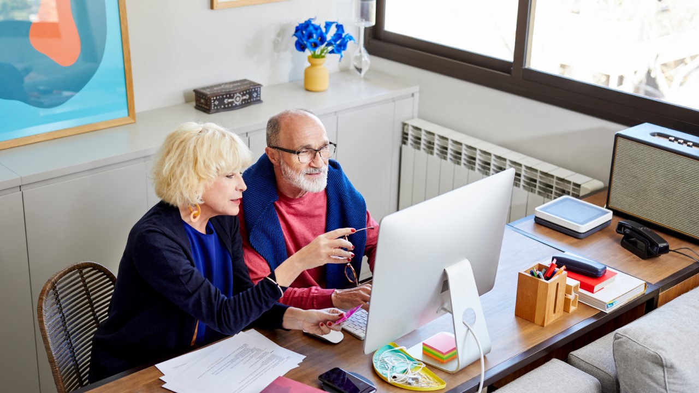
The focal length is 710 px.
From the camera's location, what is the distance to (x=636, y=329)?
76.7 inches

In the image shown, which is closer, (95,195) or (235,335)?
(235,335)

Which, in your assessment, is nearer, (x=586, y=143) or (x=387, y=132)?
(x=586, y=143)

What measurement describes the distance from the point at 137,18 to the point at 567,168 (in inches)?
81.8

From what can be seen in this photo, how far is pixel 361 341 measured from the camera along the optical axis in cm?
200

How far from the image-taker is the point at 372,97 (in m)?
3.65

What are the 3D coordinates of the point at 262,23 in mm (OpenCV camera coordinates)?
(-447, -892, 3680)

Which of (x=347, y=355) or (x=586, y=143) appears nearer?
(x=347, y=355)

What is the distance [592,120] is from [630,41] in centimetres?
37

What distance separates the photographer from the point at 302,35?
363 centimetres

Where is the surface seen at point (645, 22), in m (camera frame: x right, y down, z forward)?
(1.21, -0.72, 2.92)

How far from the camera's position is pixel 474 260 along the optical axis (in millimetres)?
1916

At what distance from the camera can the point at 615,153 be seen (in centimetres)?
274

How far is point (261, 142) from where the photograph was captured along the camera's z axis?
10.8 feet

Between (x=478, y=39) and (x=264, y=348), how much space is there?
2.28 meters

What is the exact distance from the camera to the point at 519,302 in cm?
213

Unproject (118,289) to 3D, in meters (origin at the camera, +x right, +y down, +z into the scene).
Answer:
(-0.66, 0.26, 2.03)

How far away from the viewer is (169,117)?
3.30 m

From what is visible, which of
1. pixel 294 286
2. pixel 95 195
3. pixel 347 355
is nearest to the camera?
pixel 347 355

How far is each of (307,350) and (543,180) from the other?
1.73 m

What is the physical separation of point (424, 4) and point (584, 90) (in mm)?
1115

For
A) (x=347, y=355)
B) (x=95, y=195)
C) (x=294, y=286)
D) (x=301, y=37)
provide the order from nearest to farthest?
1. (x=347, y=355)
2. (x=294, y=286)
3. (x=95, y=195)
4. (x=301, y=37)

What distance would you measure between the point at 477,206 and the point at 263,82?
2.20m
